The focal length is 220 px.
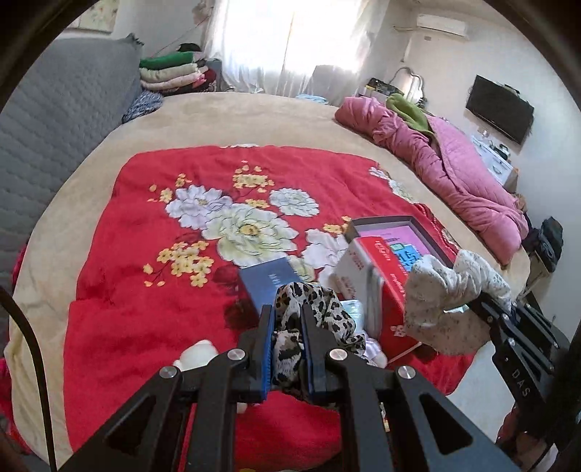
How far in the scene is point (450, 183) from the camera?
2.324ft

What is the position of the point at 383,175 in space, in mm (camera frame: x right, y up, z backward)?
(345, 285, -723)

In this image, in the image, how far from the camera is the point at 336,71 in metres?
2.209

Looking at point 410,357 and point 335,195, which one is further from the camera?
point 335,195

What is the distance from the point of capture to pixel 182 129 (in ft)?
2.341

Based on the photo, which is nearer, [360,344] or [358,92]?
[360,344]

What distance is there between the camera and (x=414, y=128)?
35.30 inches

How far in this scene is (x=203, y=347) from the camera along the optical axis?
0.792 ft

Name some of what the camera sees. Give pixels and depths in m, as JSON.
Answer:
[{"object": "dark blue box", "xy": [265, 283], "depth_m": 0.275}, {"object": "red floral blanket", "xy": [153, 283], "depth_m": 0.291}, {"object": "red tissue pack", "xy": [378, 272], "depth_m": 0.285}, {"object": "leopard-print scrunchie", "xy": [319, 305], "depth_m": 0.124}, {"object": "white floral scrunchie", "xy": [446, 290], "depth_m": 0.128}]

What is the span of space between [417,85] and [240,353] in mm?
3603

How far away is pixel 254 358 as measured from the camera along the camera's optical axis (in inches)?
2.92

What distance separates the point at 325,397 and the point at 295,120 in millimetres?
1191

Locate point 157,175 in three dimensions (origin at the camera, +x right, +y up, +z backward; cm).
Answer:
(-31.9, 19.0, -45.2)

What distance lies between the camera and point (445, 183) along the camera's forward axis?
727 millimetres

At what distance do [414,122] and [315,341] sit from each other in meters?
1.318

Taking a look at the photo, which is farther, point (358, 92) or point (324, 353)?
point (358, 92)

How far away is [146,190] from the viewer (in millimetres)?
426

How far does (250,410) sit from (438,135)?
52.26 inches
